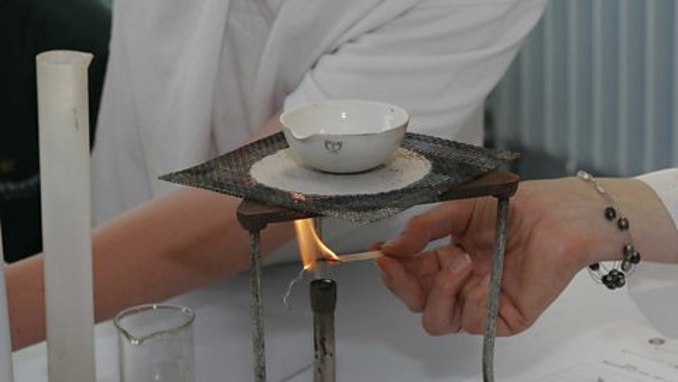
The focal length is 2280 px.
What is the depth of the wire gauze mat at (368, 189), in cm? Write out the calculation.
Edges: (163, 180), (515, 174)
Physical size ≈ 19.4 cm
Size in the image = sqrt((515 - 163)^2 + (180 - 174)^2) = 352 px
Distance = focal length * physical size / size in the image = 2280 * 19.4 / 352 = 125.7 cm
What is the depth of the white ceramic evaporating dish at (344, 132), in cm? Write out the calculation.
Edges: (279, 122), (409, 122)
Physical size ≈ 7.3 cm
Size in the image = 409 - 279 = 130 px
Distance = focal length * physical size / size in the image = 2280 * 7.3 / 130 = 128.0 cm
